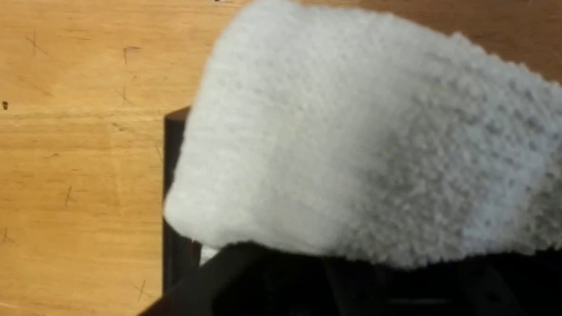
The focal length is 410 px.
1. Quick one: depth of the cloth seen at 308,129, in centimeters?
about 10.8 cm
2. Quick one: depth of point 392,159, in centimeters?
about 10.2 cm
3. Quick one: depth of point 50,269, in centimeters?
about 31.3 cm
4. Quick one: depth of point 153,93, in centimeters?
about 26.3 cm
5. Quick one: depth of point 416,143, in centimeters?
about 10.0 cm
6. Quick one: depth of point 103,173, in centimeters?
about 28.4 cm
